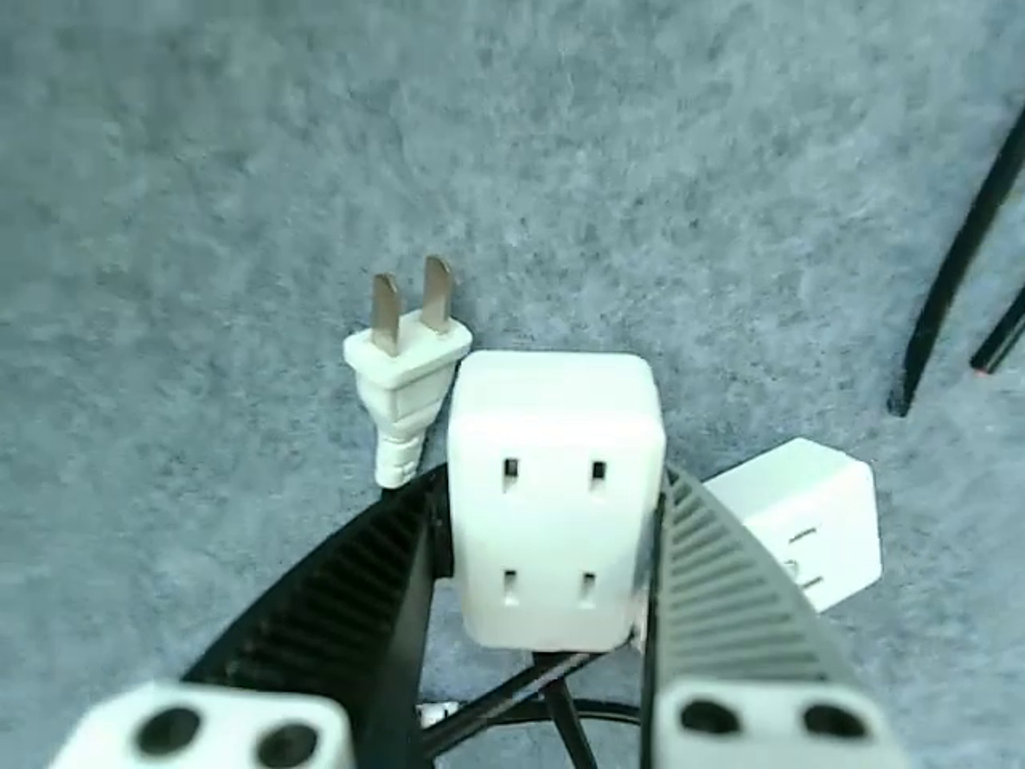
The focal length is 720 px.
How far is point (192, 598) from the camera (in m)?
0.183
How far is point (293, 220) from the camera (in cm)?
13.8
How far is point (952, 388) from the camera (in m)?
0.149
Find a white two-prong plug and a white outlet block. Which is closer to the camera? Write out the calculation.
White two-prong plug: pixel (404, 359), depth ≈ 13.5 cm
White outlet block: pixel (556, 433), depth ≈ 10.8 cm
Comparison: 10.8 < 13.5
Answer: white outlet block
